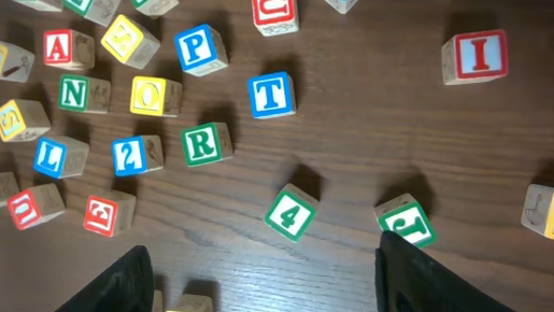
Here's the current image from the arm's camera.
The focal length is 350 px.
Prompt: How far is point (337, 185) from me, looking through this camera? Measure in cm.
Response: 28 cm

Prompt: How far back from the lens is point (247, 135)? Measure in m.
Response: 0.29 m

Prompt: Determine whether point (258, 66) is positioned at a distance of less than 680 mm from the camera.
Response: yes

